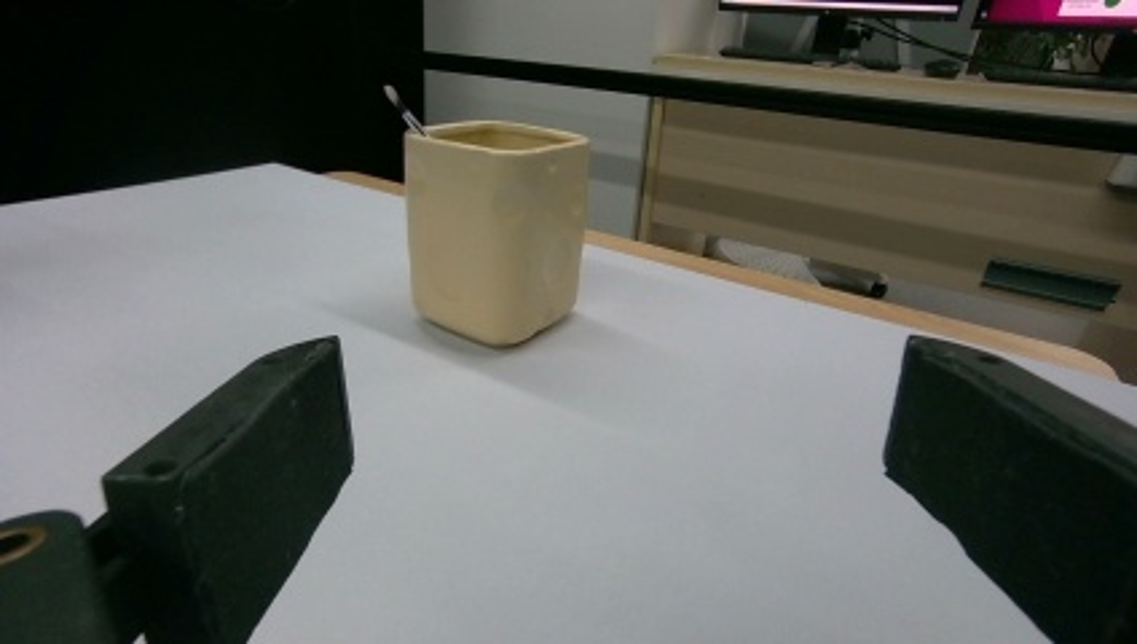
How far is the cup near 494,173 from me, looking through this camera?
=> 27.4 centimeters
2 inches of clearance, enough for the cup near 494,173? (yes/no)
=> no
